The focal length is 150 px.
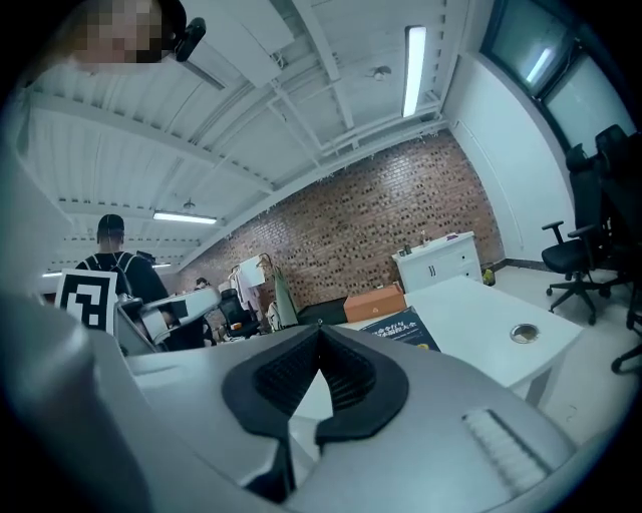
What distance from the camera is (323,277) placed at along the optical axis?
2.422 meters

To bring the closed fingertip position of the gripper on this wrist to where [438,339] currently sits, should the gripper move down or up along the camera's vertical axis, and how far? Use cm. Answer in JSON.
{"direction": "down", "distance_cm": 15.2}

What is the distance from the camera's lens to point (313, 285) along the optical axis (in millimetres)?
2488

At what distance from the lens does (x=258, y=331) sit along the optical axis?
2594mm

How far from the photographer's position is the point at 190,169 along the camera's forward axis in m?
1.568

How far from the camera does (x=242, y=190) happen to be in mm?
2552

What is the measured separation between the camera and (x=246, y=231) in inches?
118.33

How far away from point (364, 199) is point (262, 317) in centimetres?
264.5

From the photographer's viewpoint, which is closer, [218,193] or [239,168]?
[239,168]

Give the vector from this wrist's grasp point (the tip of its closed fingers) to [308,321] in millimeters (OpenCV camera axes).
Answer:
(-50, 248, 522)

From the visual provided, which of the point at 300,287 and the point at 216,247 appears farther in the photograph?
the point at 216,247

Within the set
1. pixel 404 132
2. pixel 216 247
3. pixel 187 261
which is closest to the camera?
pixel 404 132

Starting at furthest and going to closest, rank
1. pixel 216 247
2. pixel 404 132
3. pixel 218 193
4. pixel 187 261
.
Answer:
pixel 187 261
pixel 216 247
pixel 218 193
pixel 404 132

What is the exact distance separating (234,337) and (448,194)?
12.386 feet

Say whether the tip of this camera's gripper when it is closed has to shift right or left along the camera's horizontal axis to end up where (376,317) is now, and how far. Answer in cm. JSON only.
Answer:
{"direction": "right", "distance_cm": 21.4}

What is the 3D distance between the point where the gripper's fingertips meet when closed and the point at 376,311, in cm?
49.5

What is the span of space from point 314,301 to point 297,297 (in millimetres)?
329

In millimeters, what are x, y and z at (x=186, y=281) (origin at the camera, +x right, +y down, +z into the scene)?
(-4676, 985, 4169)

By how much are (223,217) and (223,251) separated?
0.821 m

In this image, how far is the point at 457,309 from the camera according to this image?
346mm

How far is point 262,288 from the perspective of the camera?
284.1 centimetres

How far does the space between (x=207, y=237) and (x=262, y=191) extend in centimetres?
221.9

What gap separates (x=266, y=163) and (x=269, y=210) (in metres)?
0.891

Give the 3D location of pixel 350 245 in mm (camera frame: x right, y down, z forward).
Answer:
(441, -101, 2258)

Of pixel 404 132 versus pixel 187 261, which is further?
pixel 187 261

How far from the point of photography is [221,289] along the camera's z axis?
3.001 m

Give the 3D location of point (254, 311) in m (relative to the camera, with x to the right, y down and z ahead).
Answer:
(-1.146, 1.002, 2.373)
